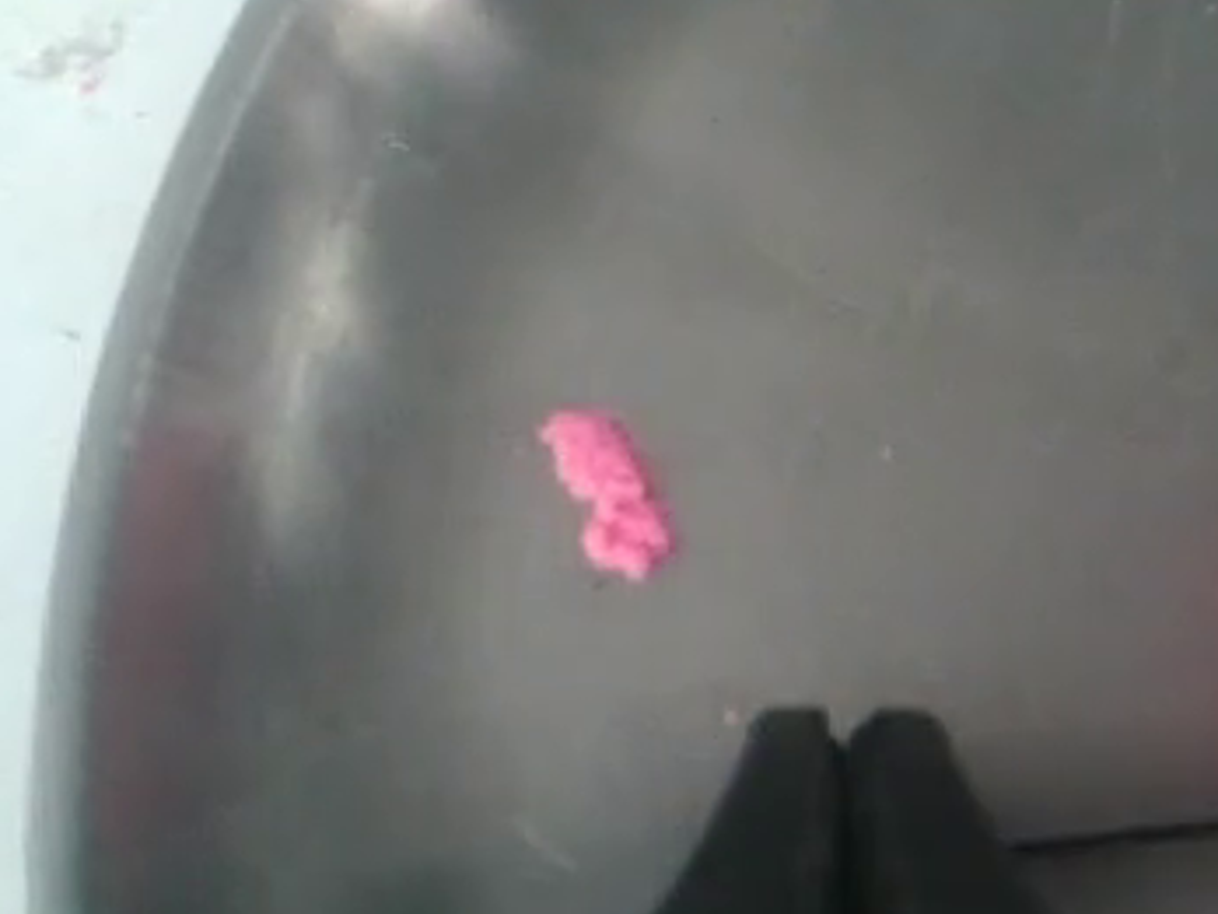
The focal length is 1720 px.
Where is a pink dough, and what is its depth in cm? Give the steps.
Position in the image: (593, 449)
Endpoints: (568, 412), (646, 576)
Apparent size = √((646 − 568)² + (576 − 412)²) = 182 px
Real size ≈ 1.5 cm
Depth = focal length × real size ÷ apparent size = 1720 × 1.5 ÷ 182 = 14.2 cm
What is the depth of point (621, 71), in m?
0.148
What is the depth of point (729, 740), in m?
0.135
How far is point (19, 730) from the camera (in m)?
0.139
